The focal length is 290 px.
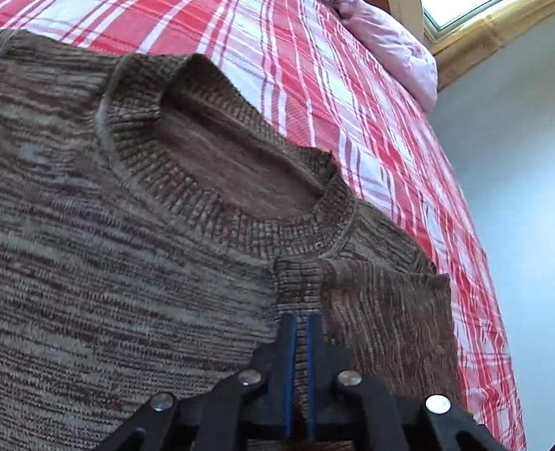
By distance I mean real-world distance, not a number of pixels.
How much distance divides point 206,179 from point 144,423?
0.117 m

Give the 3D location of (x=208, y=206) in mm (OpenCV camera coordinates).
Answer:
(-34, -10, 137)

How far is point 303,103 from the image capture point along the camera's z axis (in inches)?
10.43

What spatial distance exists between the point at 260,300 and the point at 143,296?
0.186ft

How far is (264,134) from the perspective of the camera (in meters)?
0.185

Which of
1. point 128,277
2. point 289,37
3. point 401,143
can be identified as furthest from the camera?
point 401,143

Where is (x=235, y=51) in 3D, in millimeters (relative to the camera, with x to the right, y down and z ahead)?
(-43, -164, 228)

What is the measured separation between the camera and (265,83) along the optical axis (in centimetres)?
23.4

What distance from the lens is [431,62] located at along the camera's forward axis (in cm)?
106.7

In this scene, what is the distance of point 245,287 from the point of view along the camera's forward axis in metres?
0.131

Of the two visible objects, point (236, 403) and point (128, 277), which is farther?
point (128, 277)

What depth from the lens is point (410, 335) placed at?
18.9 centimetres

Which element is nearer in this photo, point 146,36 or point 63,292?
point 63,292

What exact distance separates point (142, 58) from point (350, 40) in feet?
2.719

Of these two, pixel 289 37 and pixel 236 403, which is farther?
pixel 289 37

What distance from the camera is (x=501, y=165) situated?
1.391 meters

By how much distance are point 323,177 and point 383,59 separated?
0.991 m

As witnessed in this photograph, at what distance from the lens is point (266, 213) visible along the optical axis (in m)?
0.163

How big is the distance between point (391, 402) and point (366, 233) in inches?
6.35

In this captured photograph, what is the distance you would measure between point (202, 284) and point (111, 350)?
49 mm

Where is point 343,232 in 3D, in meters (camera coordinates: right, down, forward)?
(0.047, 0.004, 0.196)

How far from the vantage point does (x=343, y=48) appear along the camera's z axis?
56.0 cm

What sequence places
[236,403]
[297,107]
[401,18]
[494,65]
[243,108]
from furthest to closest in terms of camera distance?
[494,65] > [401,18] > [297,107] > [243,108] > [236,403]
